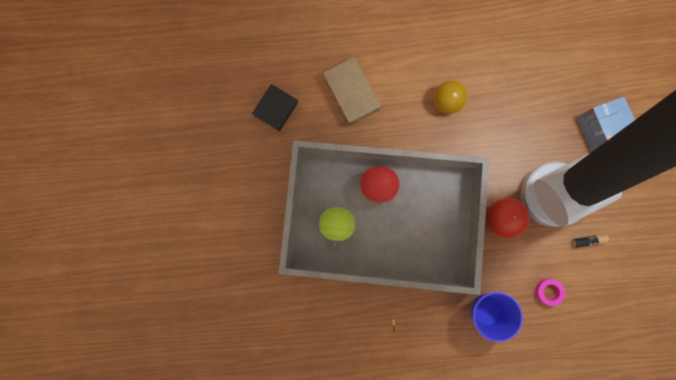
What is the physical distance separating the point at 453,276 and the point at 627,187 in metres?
0.37

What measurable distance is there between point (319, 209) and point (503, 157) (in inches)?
15.63

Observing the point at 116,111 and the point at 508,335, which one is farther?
the point at 116,111

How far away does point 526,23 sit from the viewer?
3.228 feet

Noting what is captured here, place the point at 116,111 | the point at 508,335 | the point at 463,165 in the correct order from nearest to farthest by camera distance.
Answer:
the point at 508,335
the point at 463,165
the point at 116,111

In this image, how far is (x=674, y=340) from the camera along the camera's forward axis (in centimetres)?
90.4

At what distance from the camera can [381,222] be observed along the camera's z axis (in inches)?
37.46

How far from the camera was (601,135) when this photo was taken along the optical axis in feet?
2.93

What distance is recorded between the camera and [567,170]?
80.5 cm

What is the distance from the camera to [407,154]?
0.89m

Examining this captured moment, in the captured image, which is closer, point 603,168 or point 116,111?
point 603,168

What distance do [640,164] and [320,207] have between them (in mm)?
570

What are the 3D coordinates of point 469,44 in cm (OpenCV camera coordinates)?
(28.2, -31.2, 98.5)

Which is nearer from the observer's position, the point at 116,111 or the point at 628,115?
the point at 628,115

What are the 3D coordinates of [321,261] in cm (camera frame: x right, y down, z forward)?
(-3.5, 14.7, 94.9)

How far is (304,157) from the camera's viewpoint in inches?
38.31

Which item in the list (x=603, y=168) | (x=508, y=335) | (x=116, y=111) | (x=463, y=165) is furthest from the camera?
(x=116, y=111)

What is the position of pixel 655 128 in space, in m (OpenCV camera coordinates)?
(0.360, -0.070, 0.523)

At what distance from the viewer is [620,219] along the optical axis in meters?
0.93

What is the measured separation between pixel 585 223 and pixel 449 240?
277mm

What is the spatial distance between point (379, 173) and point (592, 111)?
0.43m

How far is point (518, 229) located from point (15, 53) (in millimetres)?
1143

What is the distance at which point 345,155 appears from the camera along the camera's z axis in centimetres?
95.0
